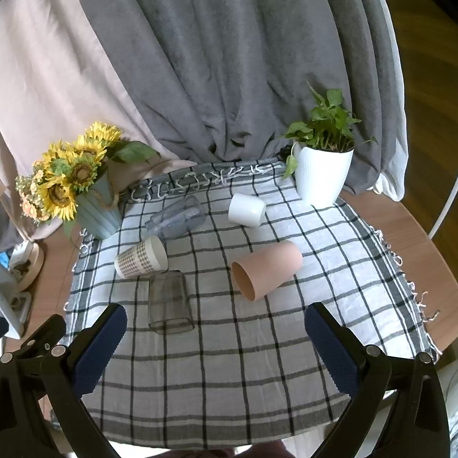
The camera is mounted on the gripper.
1. distance from the green plant at [328, 129] to the pink cup at [261, 271]?
A. 0.336 meters
B. 1.620 meters
C. 0.737 meters
A. 0.336 meters
2. To pick up the pink cup at [261, 271], how wide is it across?
A. 0.039 meters
B. 0.014 meters
C. 0.024 meters
D. 0.065 meters
D. 0.065 meters
3. How long is the pink cup at [261, 271] in actual size?
A. 0.123 meters
B. 0.057 meters
A. 0.123 meters
4. Is the small white cup at [246, 210]'s width bigger than 0.03 meters?
A. Yes
B. No
A. Yes
5. Farther one, the pink cup at [261, 271] or the green plant at [328, 129]?
A. the green plant
B. the pink cup
A. the green plant
